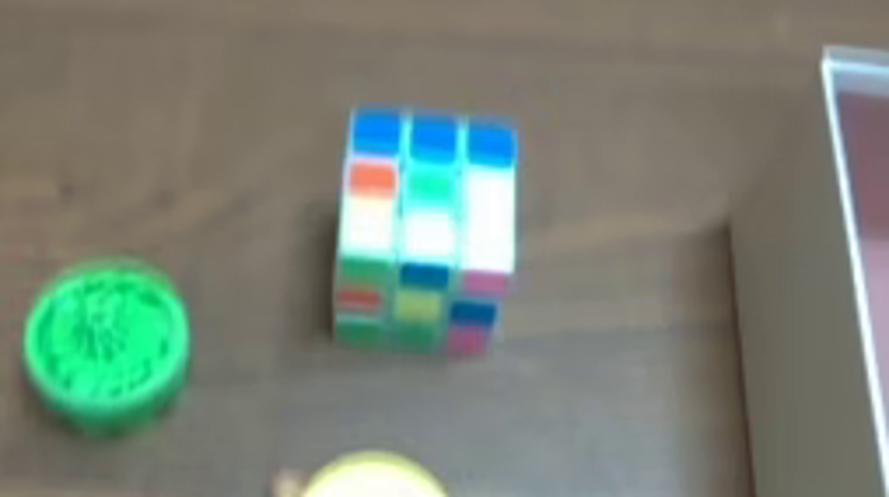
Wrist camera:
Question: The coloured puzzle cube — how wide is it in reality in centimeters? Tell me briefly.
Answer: I'd say 5.4cm.

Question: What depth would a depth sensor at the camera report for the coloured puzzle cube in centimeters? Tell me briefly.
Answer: I'd estimate 36.8cm.

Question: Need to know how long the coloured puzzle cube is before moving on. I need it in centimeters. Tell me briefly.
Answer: Roughly 8.0cm at its longest.

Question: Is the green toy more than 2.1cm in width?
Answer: Yep.

